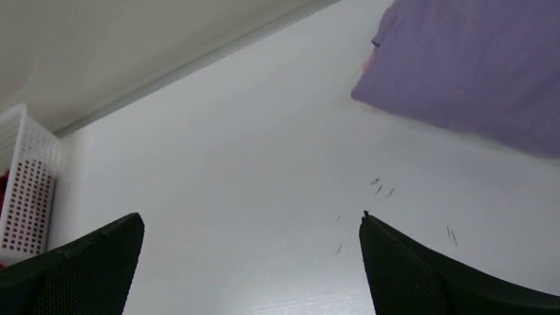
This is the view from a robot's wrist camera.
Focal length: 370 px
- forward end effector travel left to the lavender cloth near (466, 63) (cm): 20
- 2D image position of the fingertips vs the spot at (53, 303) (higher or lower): higher
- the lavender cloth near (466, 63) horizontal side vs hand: right
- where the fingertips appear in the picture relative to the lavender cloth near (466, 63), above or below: below
